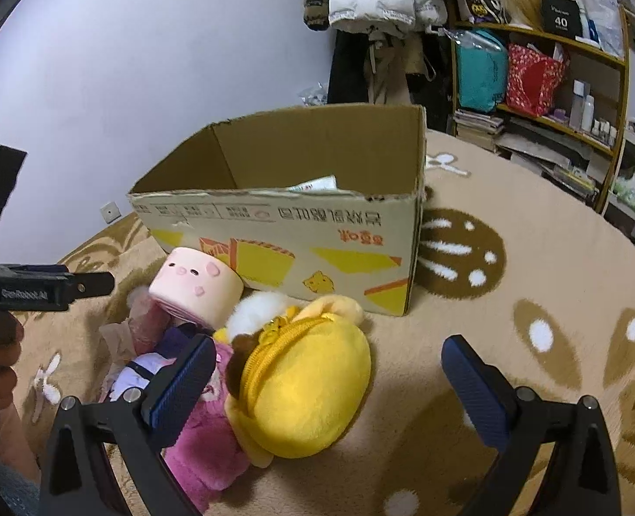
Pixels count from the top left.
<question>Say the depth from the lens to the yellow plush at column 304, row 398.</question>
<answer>12.0 centimetres</answer>
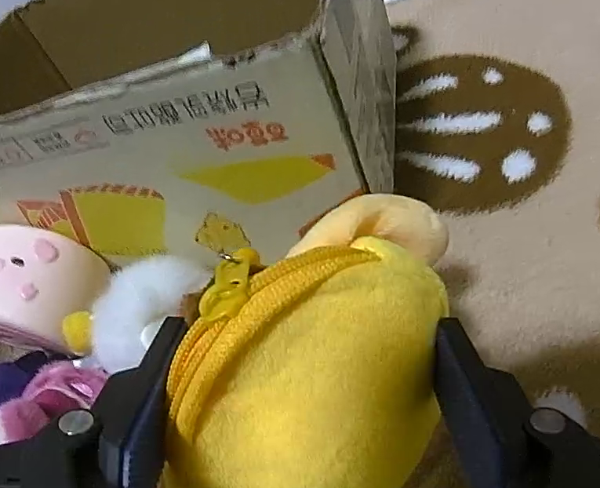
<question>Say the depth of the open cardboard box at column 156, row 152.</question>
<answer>15.7 centimetres</answer>
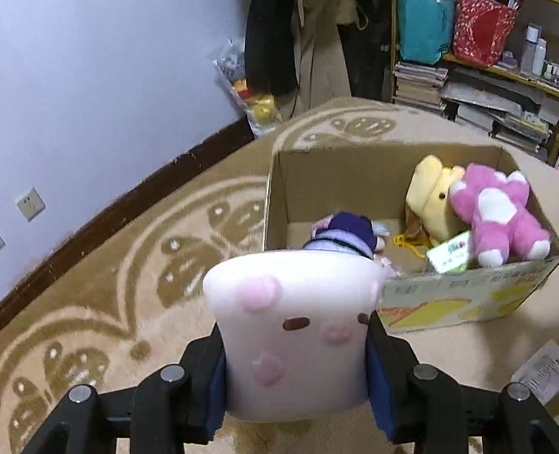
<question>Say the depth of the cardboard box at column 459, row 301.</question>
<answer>22.8 centimetres</answer>
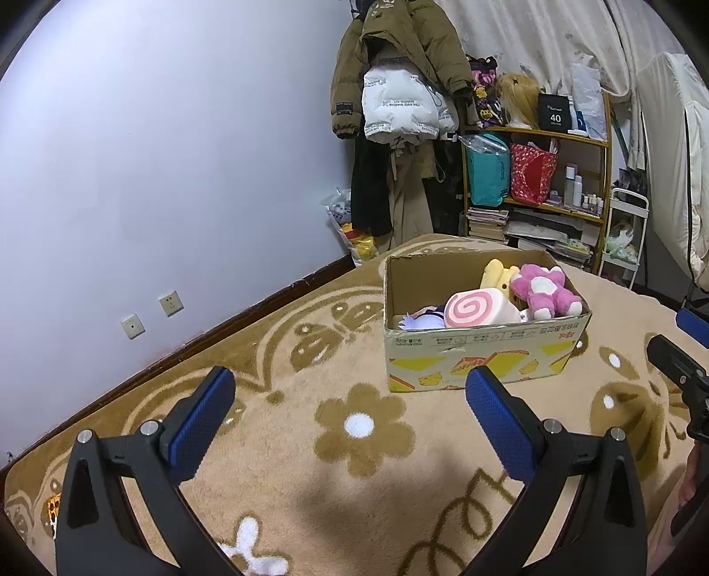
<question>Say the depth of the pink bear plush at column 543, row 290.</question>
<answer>25.8 centimetres</answer>
